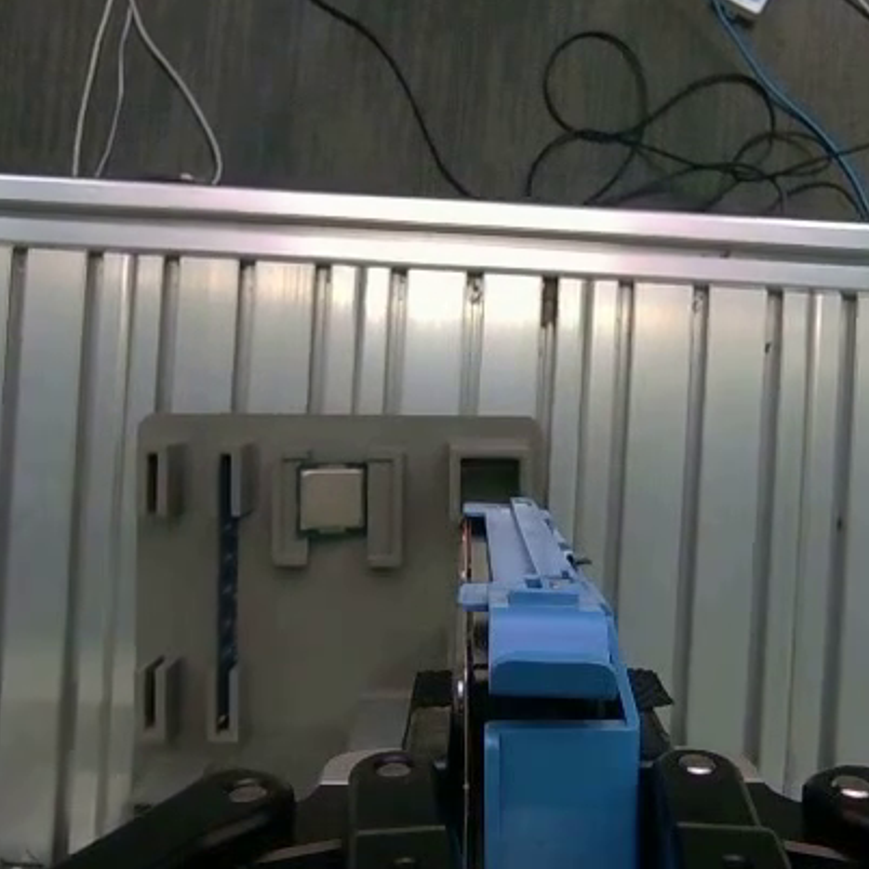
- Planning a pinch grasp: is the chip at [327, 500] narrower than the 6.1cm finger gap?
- Yes
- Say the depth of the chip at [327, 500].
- About 43.1cm
